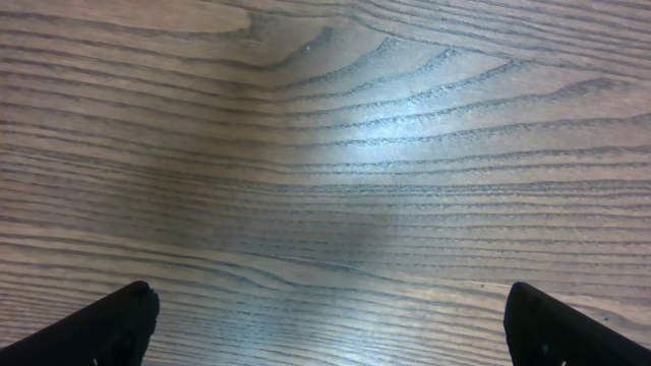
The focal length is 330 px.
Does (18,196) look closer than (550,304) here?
No

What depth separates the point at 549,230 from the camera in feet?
0.584

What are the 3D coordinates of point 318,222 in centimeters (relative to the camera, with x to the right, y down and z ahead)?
(-0.4, 2.0, 17.3)

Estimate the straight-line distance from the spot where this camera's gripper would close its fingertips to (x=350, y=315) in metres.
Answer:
0.096

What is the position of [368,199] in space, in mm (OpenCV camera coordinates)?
(22, 8, 172)

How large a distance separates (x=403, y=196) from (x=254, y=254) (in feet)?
0.275

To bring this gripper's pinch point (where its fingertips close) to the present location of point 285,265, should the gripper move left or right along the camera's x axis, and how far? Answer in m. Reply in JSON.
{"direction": "left", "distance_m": 0.021}

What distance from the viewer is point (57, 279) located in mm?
173

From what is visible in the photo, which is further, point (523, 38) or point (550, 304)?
point (523, 38)

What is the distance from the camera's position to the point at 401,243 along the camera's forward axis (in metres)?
0.176

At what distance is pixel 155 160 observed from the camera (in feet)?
0.543

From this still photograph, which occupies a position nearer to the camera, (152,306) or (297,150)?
(152,306)

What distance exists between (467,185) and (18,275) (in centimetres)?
24.0

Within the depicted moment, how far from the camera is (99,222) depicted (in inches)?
6.65

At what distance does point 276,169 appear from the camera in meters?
0.168

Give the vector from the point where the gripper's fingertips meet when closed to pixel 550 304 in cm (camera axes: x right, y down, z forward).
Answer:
(5.4, -0.5, -1.8)

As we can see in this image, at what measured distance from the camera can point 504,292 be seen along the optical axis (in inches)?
7.21

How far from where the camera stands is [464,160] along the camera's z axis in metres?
0.170

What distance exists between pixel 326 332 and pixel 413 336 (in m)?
0.049

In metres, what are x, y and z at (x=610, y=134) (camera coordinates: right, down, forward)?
(0.148, -0.026, 0.170)

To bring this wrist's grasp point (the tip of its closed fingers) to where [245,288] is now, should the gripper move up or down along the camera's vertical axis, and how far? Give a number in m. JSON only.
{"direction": "down", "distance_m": 0.022}

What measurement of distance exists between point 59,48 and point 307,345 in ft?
0.642

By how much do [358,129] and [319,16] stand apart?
5.7 centimetres

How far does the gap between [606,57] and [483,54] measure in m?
0.063

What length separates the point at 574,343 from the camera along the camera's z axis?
66mm
